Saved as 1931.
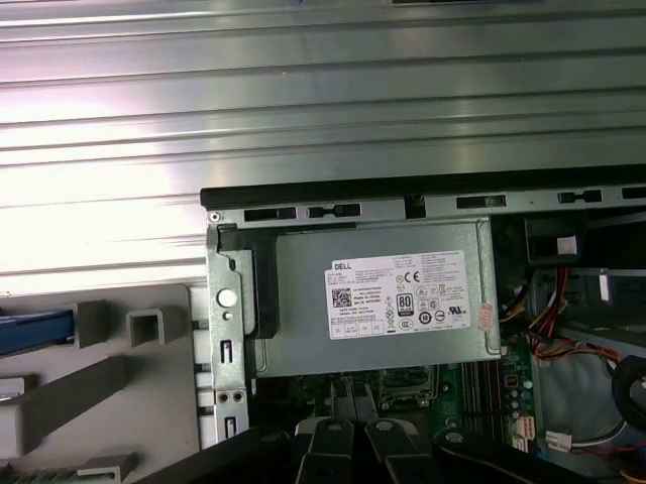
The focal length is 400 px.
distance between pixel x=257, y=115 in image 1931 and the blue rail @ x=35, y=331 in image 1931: 25.6 cm
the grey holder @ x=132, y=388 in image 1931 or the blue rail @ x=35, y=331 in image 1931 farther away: the grey holder
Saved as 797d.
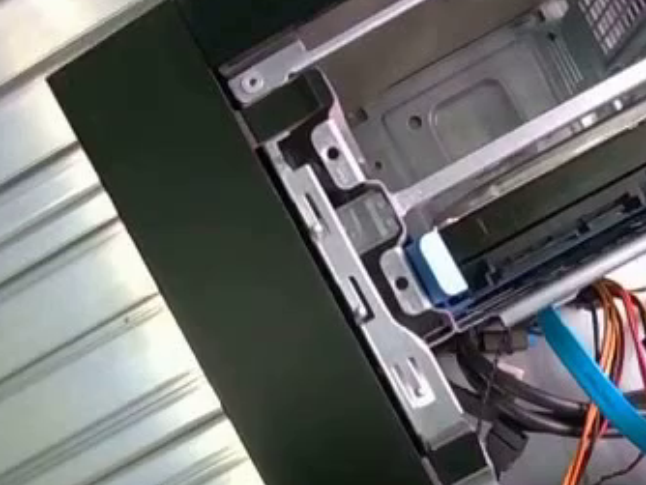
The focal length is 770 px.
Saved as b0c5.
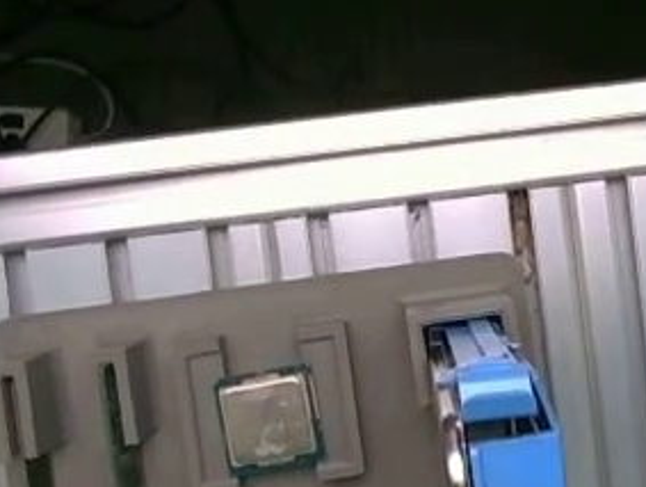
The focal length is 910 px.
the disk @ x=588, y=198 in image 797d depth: 19.3 cm
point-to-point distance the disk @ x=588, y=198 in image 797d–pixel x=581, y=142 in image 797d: 1.6 cm
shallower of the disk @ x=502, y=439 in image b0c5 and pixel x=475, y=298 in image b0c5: the disk @ x=502, y=439 in image b0c5
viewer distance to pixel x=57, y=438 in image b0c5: 35.8 cm
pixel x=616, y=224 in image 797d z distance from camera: 19.3 cm
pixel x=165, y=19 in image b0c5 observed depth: 120.2 cm
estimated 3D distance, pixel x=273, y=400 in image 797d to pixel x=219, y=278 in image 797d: 3.1 cm
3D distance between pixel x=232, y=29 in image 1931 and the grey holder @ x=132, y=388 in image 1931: 35.4 cm
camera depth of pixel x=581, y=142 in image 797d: 19.8 cm
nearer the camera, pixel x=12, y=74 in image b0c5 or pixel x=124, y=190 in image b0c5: pixel x=124, y=190 in image b0c5
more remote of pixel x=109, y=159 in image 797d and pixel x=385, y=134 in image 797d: pixel x=385, y=134 in image 797d
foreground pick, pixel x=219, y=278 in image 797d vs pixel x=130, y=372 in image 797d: pixel x=219, y=278 in image 797d
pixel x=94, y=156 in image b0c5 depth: 36.7 cm
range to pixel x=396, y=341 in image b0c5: 35.0 cm
